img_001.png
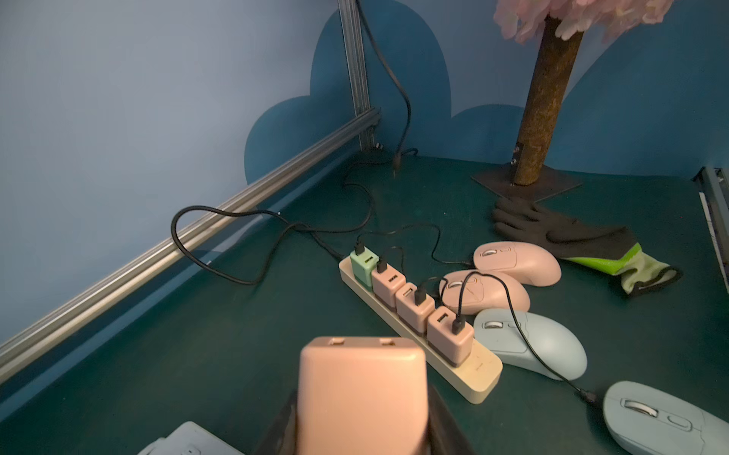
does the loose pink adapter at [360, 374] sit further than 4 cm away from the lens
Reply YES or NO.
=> YES
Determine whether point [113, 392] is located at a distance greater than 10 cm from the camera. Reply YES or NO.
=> YES
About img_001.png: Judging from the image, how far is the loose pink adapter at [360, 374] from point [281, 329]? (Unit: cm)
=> 31.2
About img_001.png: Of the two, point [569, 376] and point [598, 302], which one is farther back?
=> point [598, 302]
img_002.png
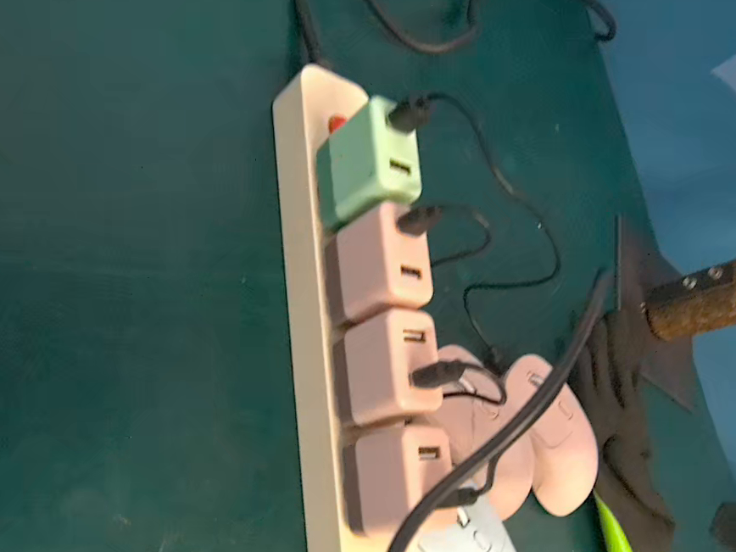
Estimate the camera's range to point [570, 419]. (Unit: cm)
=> 35.3
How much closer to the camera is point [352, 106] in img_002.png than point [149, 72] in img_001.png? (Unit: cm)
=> 5.4
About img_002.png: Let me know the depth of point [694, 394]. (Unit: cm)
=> 54.8
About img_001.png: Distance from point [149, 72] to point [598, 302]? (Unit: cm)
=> 66.9
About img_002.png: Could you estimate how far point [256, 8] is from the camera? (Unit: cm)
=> 33.2
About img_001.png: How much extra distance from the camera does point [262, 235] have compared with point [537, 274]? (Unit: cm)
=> 19.1
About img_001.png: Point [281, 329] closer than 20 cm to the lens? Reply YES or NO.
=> NO
